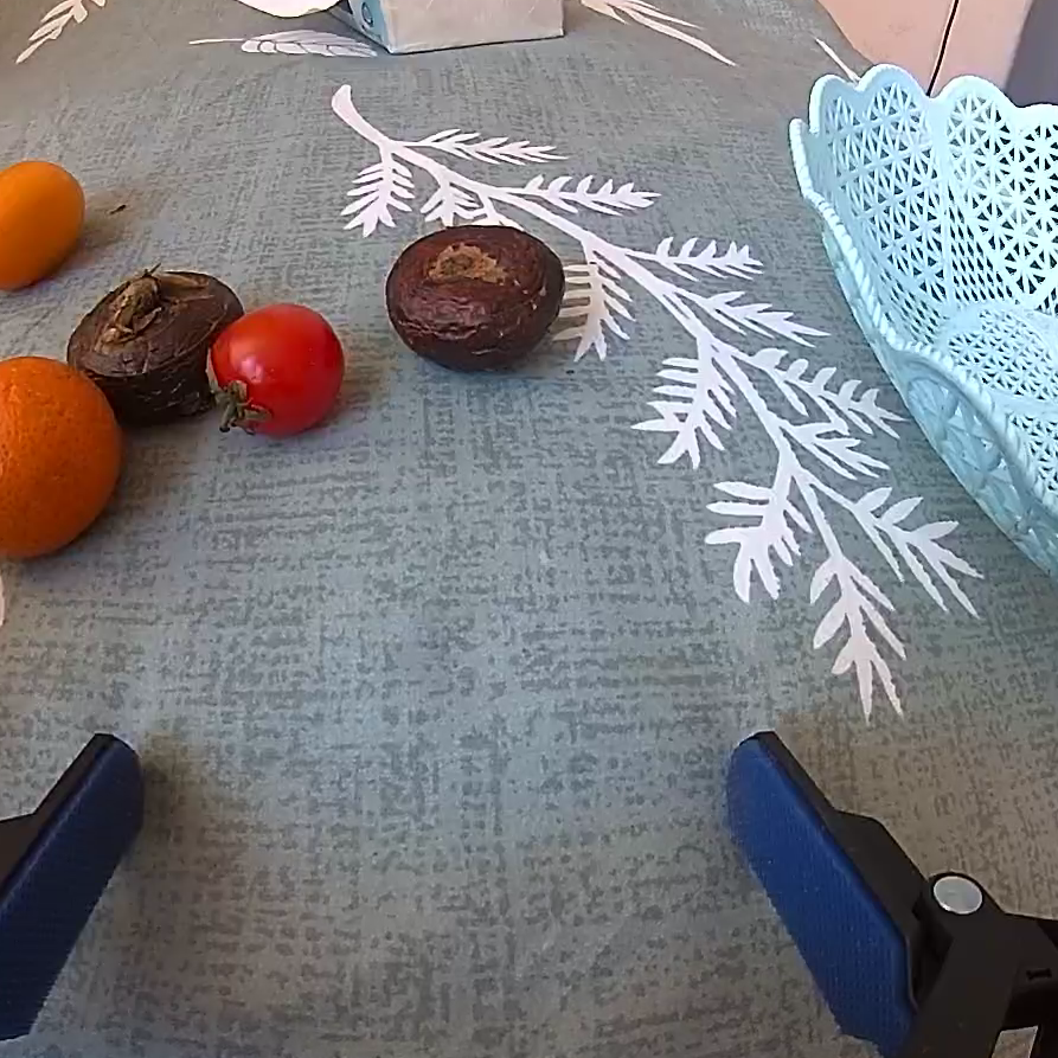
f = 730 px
Moving from the tomato located at (281, 354) to the dark fruit located at (472, 296), does the horizontal pixel coordinate increase?
Yes.
Is a rightward sweep from the image centre the one that risks meeting the pale blue lattice basket located at (1012, 307)?
Yes.
Suppose someone exchanges the positions of the tomato located at (281, 354) and the dark fruit located at (472, 296); where would the tomato located at (281, 354) sit relative to the dark fruit located at (472, 296) in the photo, left or right?
Right.
